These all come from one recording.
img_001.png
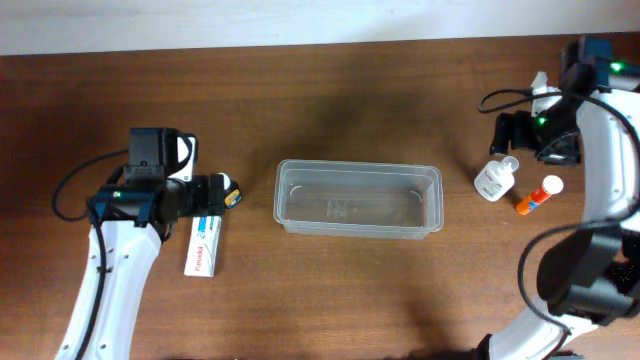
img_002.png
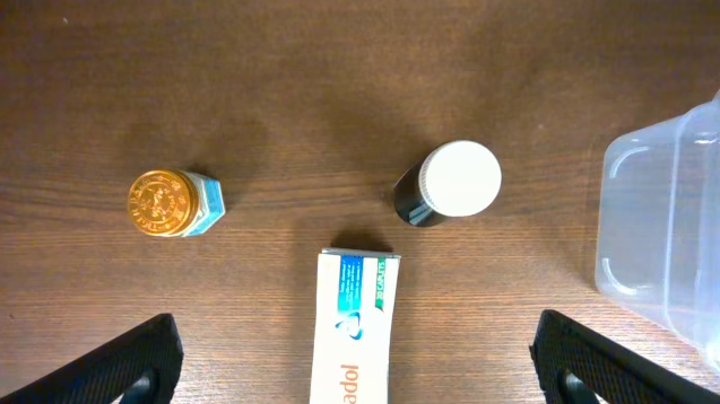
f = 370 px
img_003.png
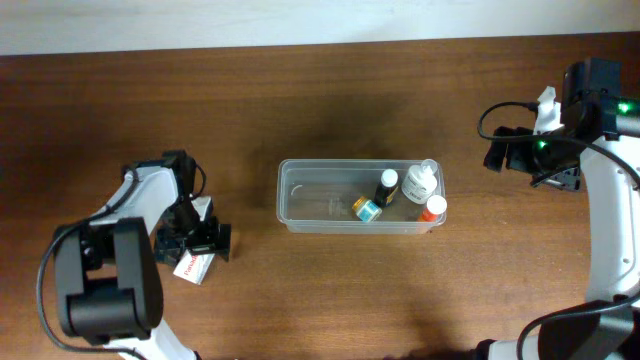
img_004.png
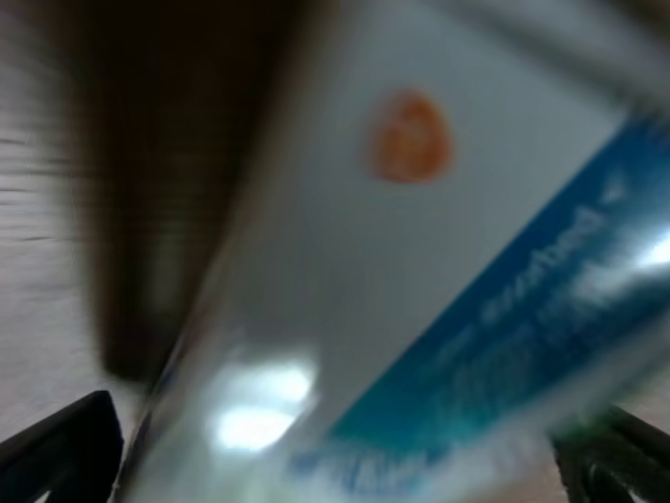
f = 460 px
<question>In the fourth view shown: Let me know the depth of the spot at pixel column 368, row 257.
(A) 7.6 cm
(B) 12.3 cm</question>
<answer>A</answer>
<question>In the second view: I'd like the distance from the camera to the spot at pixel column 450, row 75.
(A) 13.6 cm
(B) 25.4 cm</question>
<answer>B</answer>
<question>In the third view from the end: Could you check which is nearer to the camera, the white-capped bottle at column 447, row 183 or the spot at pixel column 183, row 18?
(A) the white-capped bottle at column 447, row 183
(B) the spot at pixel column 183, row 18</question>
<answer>A</answer>
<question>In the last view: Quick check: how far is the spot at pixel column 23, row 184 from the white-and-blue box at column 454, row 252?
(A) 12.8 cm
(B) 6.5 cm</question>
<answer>B</answer>
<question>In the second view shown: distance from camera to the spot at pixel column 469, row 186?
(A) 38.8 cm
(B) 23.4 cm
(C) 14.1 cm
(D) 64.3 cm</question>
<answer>C</answer>
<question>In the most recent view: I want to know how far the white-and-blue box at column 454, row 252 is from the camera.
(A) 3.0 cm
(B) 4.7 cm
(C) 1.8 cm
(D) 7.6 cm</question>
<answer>D</answer>
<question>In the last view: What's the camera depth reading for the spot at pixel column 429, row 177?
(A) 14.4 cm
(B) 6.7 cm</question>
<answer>B</answer>
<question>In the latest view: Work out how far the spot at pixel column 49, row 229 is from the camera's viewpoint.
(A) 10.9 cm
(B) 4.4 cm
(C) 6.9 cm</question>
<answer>C</answer>
